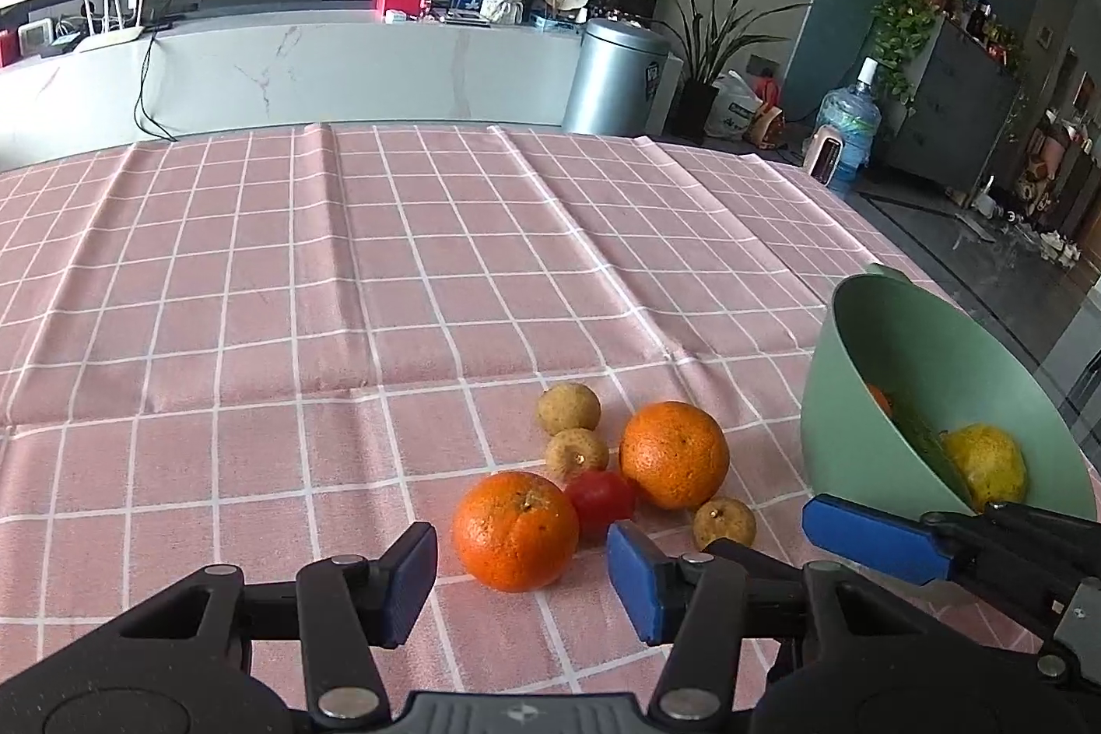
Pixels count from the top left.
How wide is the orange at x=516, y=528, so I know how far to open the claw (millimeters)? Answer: ~43 millimeters
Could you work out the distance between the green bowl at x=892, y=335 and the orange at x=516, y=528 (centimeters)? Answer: ~27.3 centimeters
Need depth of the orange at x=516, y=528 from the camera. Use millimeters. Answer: ~189 millimeters
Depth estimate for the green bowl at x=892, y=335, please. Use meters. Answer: ~0.307 meters
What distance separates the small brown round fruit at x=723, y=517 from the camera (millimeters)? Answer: ~223 millimeters
